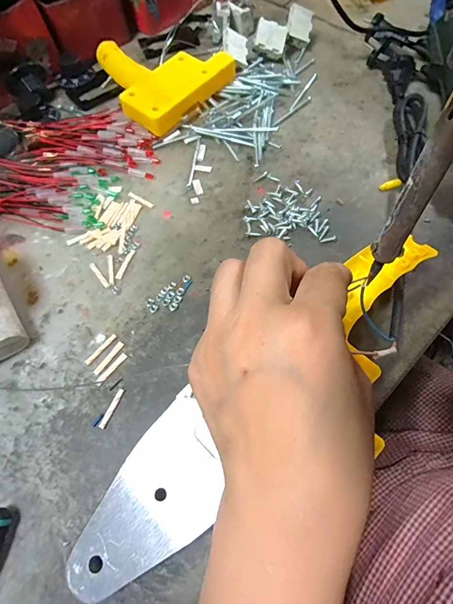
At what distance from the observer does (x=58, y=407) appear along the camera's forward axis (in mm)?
260

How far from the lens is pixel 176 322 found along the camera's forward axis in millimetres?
287

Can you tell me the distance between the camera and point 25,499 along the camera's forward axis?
23.3cm

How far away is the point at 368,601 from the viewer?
0.959 feet

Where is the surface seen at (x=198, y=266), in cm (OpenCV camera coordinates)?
(-2.5, -3.2, 31.1)

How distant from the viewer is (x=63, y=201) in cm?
33.6

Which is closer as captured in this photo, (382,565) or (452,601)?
(452,601)

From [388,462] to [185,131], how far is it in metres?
0.43

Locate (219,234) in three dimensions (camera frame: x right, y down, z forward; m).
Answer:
(-0.007, -0.063, 0.326)

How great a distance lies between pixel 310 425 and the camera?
0.12 meters

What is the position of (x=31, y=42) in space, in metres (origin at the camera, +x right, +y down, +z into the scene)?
(-0.224, -0.297, 0.402)

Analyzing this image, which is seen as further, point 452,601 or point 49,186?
point 49,186

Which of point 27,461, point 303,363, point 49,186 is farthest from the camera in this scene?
point 49,186

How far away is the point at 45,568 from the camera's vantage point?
0.22 metres

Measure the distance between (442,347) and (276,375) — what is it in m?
0.96

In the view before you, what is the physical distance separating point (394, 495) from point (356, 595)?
0.10 m

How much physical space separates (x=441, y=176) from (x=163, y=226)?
243 mm

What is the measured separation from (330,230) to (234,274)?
0.627 ft

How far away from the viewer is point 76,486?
235 millimetres

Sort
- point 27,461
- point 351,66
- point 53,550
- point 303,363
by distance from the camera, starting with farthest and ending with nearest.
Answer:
point 351,66 → point 27,461 → point 53,550 → point 303,363

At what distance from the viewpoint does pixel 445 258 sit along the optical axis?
300mm

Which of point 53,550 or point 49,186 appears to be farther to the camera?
point 49,186

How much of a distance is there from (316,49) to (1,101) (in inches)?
15.56
